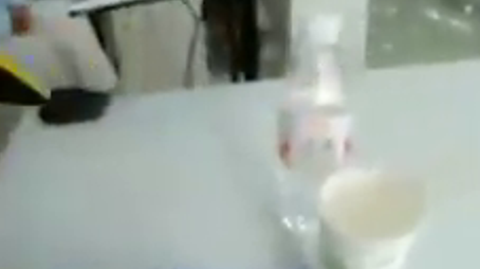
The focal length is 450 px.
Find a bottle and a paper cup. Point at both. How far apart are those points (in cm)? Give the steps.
Bottle: at (316, 117), depth ~ 30.8 cm
Paper cup: at (373, 210), depth ~ 26.1 cm
Offset in the image plane ~ 6.3 cm
Depth offset = 30.8 - 26.1 = 4.7 cm
Distance = sqrt(offset in the image plane**2 + depth offset**2) = sqrt(6.3**2 + 4.7**2) = 7.9 cm
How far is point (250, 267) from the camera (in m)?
0.323
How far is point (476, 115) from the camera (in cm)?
51.5
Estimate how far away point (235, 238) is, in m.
0.354
